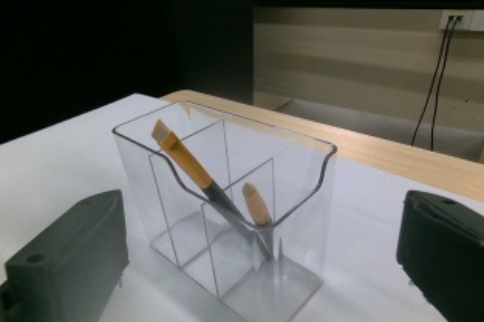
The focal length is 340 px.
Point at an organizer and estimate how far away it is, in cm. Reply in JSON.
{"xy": [293, 232], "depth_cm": 15.9}
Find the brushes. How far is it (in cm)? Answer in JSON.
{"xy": [187, 163], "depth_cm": 13.8}
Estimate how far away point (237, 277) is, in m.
0.180
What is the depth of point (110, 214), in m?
0.072
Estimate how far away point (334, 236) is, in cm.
25.5
